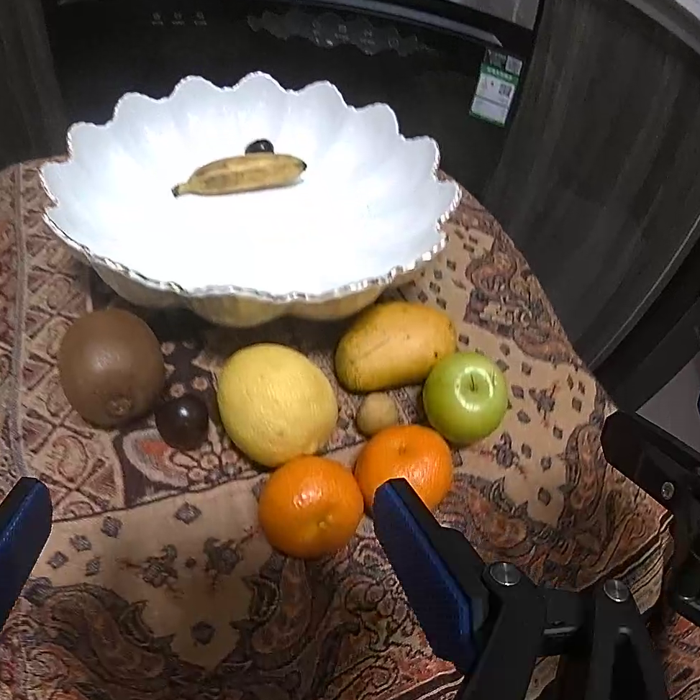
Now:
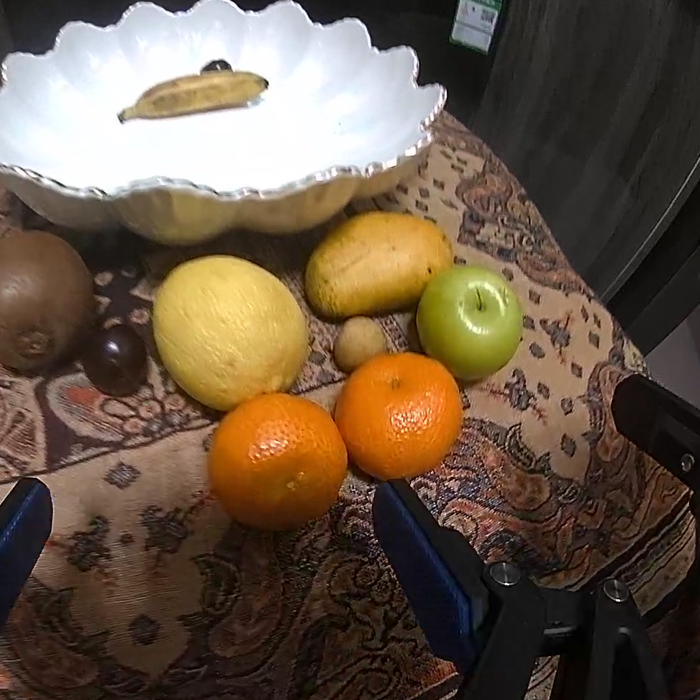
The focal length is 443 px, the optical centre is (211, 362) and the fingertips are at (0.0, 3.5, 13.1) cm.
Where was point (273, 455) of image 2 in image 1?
[311, 503]
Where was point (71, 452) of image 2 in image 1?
[145, 493]
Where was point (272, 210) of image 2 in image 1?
[314, 307]
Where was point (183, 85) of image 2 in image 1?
[231, 166]
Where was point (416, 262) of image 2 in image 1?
[425, 348]
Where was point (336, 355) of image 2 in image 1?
[357, 422]
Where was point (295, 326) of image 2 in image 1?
[328, 406]
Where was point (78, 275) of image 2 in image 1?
[155, 351]
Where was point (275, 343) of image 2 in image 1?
[314, 419]
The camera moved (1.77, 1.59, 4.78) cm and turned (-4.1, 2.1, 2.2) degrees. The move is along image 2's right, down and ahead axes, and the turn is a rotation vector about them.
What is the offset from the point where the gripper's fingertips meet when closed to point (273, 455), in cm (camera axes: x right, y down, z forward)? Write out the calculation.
Same point in image 1: (311, 503)
Lens distortion: too large to triangulate
Depth ≈ 13.0 cm
Right of the camera = (x - centre x) × depth / focal length = (273 - 211) × 13.0 / 443 = 1.8 cm
Down from the camera = (y - centre y) × depth / focal length = (455 - 362) × 13.0 / 443 = 2.7 cm
From the fingertips = (right, down, depth) - fingertips = (1.8, 2.7, 13.0) - (0.0, 3.5, 13.1) = (1.8, -0.8, -0.1) cm
Would the fingertips close on that exact spot? yes
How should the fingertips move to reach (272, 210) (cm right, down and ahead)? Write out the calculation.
Same point in image 1: (314, 307)
Lens distortion: too large to triangulate
Depth ≈ 16.5 cm
Right of the camera ≈ 2.4 cm
Down from the camera ≈ -5.9 cm
From the fingertips = (right, down, depth) - fingertips = (2.4, -5.9, 16.5) - (0.0, 3.5, 13.1) = (2.4, -9.4, 3.4) cm
Would the fingertips close on that exact spot? no
